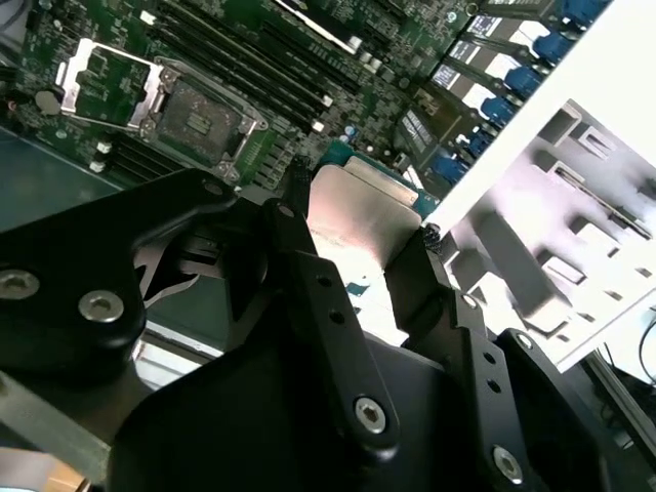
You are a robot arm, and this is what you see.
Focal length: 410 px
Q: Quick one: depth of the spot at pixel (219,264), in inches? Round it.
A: It's 4 in away.
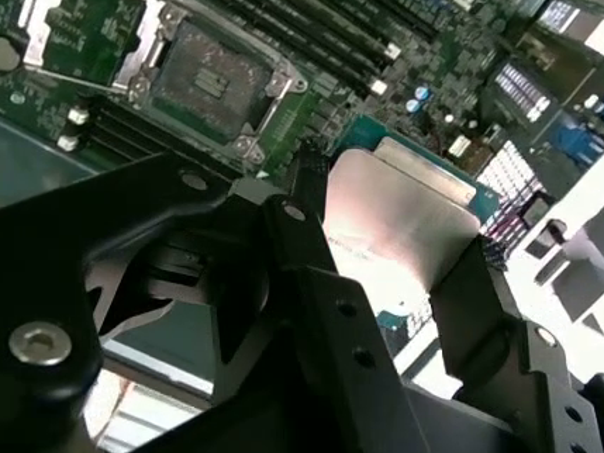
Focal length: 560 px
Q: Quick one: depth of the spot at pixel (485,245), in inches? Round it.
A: It's 6 in away.
